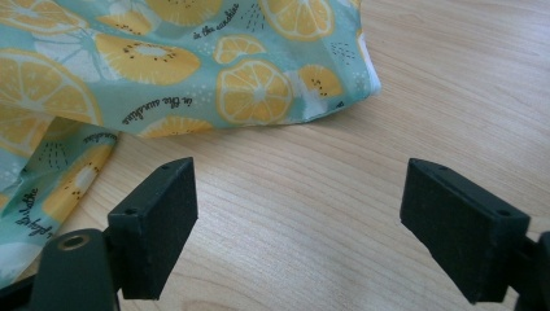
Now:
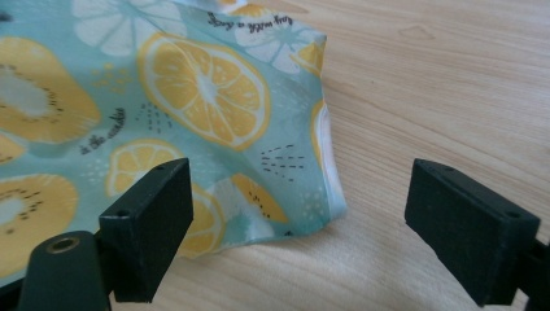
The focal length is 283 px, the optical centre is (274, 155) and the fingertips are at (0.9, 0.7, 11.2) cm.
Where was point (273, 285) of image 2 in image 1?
[323, 148]
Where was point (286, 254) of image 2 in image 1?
[329, 131]
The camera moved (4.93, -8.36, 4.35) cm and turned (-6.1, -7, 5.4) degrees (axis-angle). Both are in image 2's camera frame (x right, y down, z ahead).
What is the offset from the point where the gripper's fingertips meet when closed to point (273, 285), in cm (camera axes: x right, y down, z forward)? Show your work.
In image 1: (323, 148)
Lens distortion: small
Corrected for the turn = (323, 148) rotated by (6.1, 7, -5.4) degrees = (358, 111)
Shift in y = 111 - 285 = -174 px
Pixels from centre = 111 - 155 = -44 px
Depth = (focal length × move down - pixels from centre × move ahead) / shift = (283 × (-8.36) - (-44) × 4.35) / (-174) = (-2365.88 - (-191.4)) / (-174) = -2174.48 / (-174) = 12.5 cm
Right of the camera = (x - centre x) × depth / focal length = (273 - 274) × 12.5 / 283 = 0.0 cm
Down from the camera = (y - centre y) × depth / focal length = (285 - 155) × 12.5 / 283 = 5.7 cm
Offset = (right, down, depth) - fingertips = (0.0, 5.7, 12.5) - (0.9, 0.7, 11.2) = (-0.9, 5.0, 1.3) cm
Between the fingers? no
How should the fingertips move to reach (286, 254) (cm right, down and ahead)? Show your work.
In image 1: (329, 131)
Lens distortion: small
Corrected for the turn = (329, 131) rotated by (6.1, 7, -5.4) degrees = (363, 92)
Shift in y = 92 - 254 = -162 px
Pixels from centre = 92 - 155 = -63 px
Depth = (focal length × move down - pixels from centre × move ahead) / shift = (283 × (-8.36) - (-63) × 4.35) / (-162) = (-2365.88 - (-274.05)) / (-162) = -2091.83 / (-162) = 12.9 cm
Right of the camera = (x - centre x) × depth / focal length = (286 - 274) × 12.9 / 283 = 0.5 cm
Down from the camera = (y - centre y) × depth / focal length = (254 - 155) × 12.9 / 283 = 4.5 cm
Offset = (right, down, depth) - fingertips = (0.5, 4.5, 12.9) - (0.9, 0.7, 11.2) = (-0.4, 3.8, 1.7) cm
Between the fingers? no
